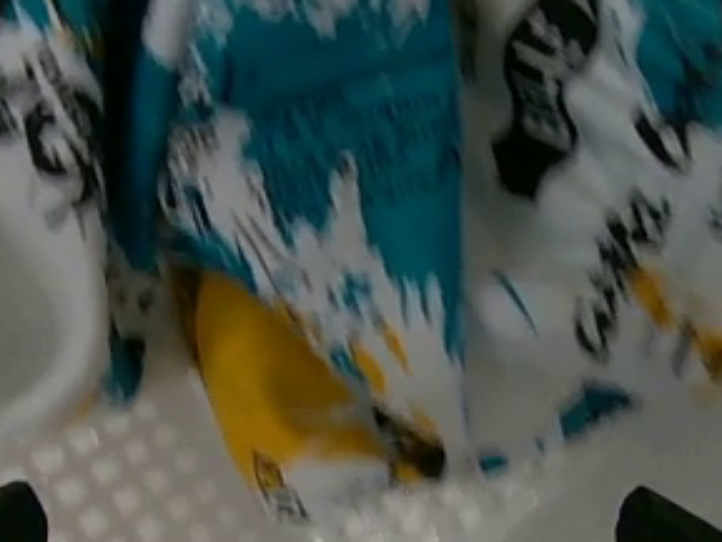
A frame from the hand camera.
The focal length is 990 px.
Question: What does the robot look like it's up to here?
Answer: It seems to be positioning its gripper to pick up one of the printed bags.

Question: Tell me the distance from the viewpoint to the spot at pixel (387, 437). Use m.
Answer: 0.232 meters

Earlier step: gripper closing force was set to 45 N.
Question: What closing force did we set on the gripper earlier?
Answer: The gripper closing force was set to 45 N.

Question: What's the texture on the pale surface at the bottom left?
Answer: a grid of small light squares

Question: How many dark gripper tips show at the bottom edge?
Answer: two

